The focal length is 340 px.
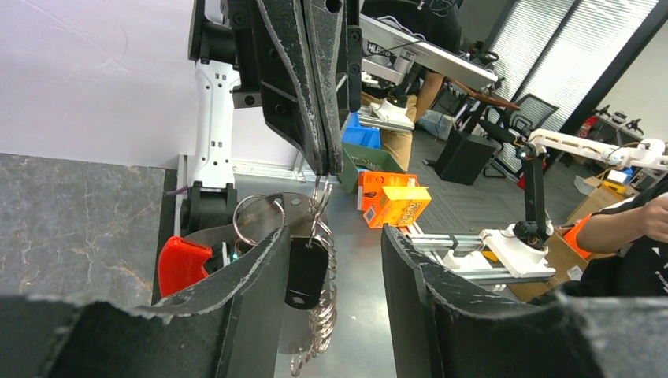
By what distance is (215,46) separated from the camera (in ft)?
1.636

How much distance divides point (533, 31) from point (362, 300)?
4547 mm

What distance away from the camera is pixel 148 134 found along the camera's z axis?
2.427 feet

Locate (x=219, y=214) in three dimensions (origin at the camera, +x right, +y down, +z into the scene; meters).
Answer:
(-0.179, 0.037, 0.507)

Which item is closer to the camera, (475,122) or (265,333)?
(265,333)

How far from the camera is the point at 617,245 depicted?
77.5 centimetres

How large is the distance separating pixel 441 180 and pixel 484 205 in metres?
0.442

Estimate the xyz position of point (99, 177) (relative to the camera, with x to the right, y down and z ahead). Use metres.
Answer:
(-0.471, -0.024, 0.661)

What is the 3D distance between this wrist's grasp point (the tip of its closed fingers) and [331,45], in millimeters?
86

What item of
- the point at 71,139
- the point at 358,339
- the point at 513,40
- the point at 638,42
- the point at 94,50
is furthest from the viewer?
the point at 513,40

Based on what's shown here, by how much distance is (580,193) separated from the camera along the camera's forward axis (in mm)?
4050

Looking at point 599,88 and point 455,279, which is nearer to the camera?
point 455,279

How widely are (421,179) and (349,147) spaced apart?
7.084 ft

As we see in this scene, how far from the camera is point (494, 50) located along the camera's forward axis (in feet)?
14.586

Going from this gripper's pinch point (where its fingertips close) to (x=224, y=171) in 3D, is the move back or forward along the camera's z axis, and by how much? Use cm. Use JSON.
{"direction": "forward", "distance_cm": 36.9}

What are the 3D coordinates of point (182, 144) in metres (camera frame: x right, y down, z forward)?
(-0.360, -0.104, 0.777)

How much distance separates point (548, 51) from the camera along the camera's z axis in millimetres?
3828

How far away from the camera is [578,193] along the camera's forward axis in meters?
4.050

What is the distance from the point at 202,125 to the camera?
0.508 m

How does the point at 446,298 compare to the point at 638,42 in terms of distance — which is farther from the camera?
the point at 638,42

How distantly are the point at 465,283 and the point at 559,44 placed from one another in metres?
4.653

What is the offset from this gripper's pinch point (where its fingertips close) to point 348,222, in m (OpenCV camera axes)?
(0.024, 0.060, 0.672)

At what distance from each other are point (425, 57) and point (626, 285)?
2.335ft

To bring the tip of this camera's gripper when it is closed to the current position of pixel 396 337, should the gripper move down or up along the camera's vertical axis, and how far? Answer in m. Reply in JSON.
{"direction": "down", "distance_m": 0.030}

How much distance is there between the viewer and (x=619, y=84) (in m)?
3.554

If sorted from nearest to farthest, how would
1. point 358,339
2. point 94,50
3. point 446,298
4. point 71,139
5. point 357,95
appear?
1. point 446,298
2. point 357,95
3. point 358,339
4. point 94,50
5. point 71,139

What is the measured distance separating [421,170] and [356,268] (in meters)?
2.643
